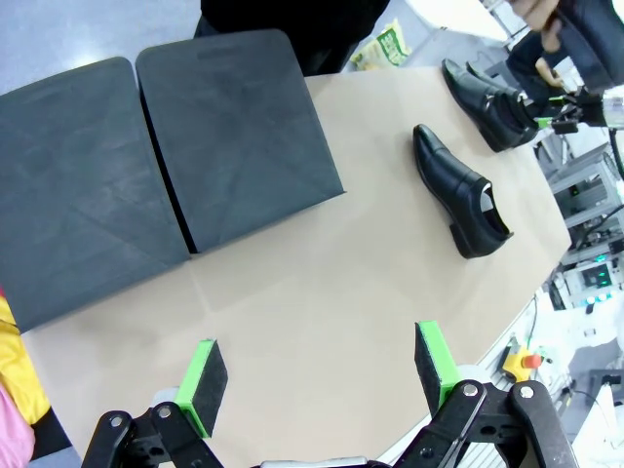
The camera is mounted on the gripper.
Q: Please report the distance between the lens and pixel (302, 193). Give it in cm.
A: It's roughly 44.2 cm from the lens.
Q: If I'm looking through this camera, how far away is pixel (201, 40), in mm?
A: 372 mm or so.
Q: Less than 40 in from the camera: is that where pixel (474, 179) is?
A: Yes
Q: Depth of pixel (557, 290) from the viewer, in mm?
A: Roughly 2246 mm from the viewpoint.
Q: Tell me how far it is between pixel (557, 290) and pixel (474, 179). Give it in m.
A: It comes to 2.357 m.
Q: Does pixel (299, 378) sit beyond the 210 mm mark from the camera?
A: Yes
